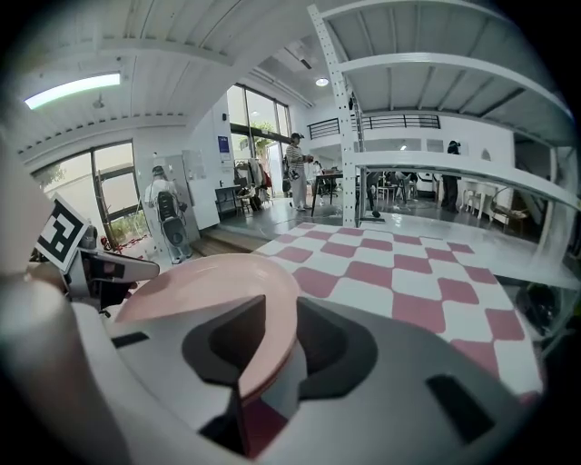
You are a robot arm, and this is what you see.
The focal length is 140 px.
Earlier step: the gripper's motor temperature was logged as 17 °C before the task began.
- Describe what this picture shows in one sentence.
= A gripper holds a pink plate near a pink and white checkered surface, in a bright room with metal shelving and several people in the background.
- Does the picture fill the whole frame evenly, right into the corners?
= No, the corners are dark and the wide-angle lens bends straight lines towards the edges.
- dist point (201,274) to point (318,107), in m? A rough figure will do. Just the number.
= 7.9
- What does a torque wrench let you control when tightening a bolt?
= It lets you control how much turning force is applied to the bolt.
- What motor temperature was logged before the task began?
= The logged motor temperature was 17 °C.
